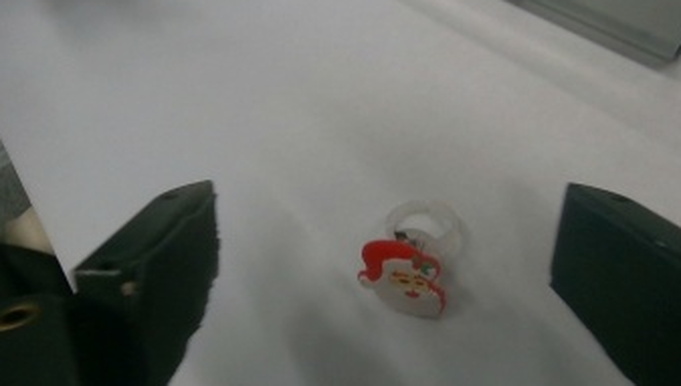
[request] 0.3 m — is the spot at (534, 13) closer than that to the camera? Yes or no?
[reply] yes
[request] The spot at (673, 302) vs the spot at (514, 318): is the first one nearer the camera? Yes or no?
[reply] yes
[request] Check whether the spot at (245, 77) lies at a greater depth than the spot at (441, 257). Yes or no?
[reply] yes
